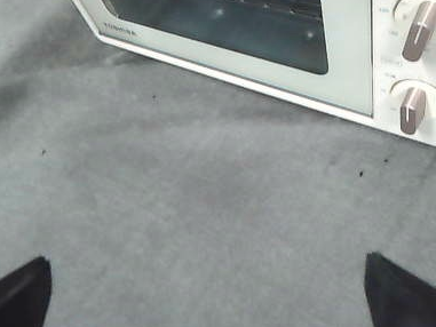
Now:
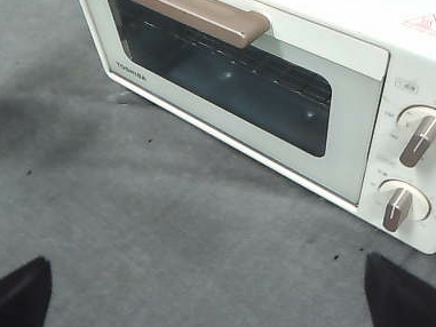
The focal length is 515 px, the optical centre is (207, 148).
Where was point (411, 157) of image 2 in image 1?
[414, 50]
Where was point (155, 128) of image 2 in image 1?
[157, 82]
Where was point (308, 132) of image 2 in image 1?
[309, 51]
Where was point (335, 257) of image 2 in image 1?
[360, 174]
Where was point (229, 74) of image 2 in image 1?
[220, 11]
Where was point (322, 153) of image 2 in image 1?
[325, 70]
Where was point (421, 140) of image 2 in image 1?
[420, 28]
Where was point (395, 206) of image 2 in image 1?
[409, 107]
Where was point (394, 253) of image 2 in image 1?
[420, 157]
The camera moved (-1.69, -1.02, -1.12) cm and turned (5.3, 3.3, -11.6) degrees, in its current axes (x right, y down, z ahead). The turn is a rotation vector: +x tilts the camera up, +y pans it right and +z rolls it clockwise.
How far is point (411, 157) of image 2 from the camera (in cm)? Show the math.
Same point in image 1: (414, 50)
Lens distortion: small
Without the rotation = (414, 50) rotated by (-5.3, -3.3, 11.6) degrees = (389, 139)
Disparity in x = 389 - 411 = -22 px
Pixels from centre = 389 - 207 = 182 px
Depth = (focal length * move right - pixels from centre * move ahead) / disparity = (515 * (-1.69) - 182 * (-1.12)) / (-22) = (-870.35 - (-203.84)) / (-22) = -666.51 / (-22) = 30.3 cm
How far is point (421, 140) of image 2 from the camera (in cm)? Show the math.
Same point in image 1: (420, 28)
Lens distortion: small
Without the rotation = (420, 28) rotated by (-5.3, -3.3, 11.6) degrees = (398, 120)
Disparity in x = 398 - 421 = -23 px
Pixels from centre = 398 - 207 = 191 px
Depth = (focal length * move right - pixels from centre * move ahead) / disparity = (515 * (-1.69) - 191 * (-1.12)) / (-23) = (-870.35 - (-213.92)) / (-23) = -656.43 / (-23) = 28.5 cm
